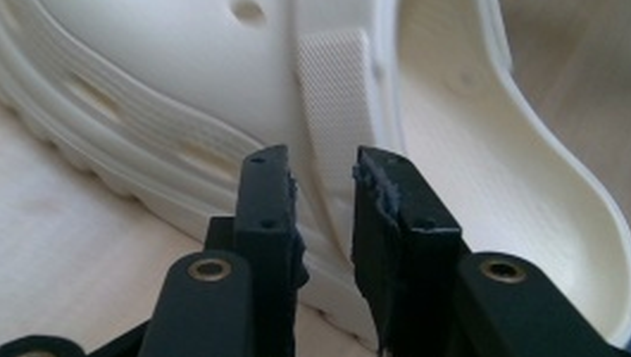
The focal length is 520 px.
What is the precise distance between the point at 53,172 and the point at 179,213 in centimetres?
4.3

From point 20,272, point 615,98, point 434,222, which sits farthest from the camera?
point 615,98

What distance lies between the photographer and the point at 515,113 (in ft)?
0.611

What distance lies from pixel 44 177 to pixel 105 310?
0.047 m

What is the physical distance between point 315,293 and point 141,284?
0.182 feet

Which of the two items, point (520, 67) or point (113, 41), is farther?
point (520, 67)

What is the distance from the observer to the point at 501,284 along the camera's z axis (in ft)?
0.221

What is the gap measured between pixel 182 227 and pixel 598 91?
255 millimetres

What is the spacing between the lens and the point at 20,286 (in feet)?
0.467

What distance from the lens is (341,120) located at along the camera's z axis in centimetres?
10.4

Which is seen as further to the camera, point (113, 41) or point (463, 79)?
point (463, 79)

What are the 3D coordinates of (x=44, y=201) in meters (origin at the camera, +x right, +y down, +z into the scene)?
(-0.085, 0.007, 0.154)

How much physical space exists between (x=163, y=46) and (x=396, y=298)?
10.6 centimetres

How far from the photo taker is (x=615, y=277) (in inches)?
7.08

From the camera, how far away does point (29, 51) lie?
0.499 ft

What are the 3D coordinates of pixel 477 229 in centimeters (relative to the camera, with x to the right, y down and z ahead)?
(5.6, 1.8, 18.5)

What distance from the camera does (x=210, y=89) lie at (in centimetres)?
14.3

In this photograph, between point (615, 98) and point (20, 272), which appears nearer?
point (20, 272)

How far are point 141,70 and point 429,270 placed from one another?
0.354 feet

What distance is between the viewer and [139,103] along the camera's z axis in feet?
0.487

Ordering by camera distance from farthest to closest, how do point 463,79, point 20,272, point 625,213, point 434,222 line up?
point 625,213
point 463,79
point 20,272
point 434,222

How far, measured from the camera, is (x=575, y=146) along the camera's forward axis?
0.911ft

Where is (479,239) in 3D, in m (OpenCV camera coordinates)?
(0.057, 0.021, 0.186)
